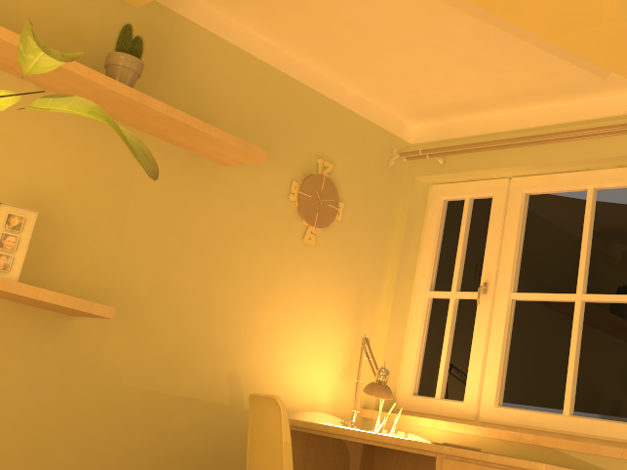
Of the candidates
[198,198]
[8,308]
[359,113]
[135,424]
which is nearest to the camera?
[8,308]

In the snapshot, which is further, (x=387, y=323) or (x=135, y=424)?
(x=387, y=323)

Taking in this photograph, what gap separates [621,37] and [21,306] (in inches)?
92.7

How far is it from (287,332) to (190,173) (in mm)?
906

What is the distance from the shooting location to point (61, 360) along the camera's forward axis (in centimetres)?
335

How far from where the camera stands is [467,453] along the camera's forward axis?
10.3ft

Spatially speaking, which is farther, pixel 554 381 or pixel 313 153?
pixel 313 153

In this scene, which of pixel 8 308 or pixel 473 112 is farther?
pixel 473 112

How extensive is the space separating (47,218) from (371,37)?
1592 mm

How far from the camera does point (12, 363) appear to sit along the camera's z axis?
3222 millimetres

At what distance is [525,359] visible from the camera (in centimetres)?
406

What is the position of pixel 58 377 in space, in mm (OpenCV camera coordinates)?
(-963, 537, 3341)

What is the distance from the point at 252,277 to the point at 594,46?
183 centimetres

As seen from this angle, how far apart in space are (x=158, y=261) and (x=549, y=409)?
72.9 inches

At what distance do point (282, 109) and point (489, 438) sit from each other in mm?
1796

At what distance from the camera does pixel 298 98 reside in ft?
13.8

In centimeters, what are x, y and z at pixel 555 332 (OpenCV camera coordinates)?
(112, 45, 398)

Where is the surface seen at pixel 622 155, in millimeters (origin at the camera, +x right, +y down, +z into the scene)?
(1384, -355, 3807)

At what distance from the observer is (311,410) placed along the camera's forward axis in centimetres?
421

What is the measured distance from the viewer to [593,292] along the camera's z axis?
12.8 feet

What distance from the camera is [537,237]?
420 cm

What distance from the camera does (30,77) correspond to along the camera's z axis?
3.23 m

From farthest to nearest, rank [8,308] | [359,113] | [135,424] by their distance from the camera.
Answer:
[359,113], [135,424], [8,308]
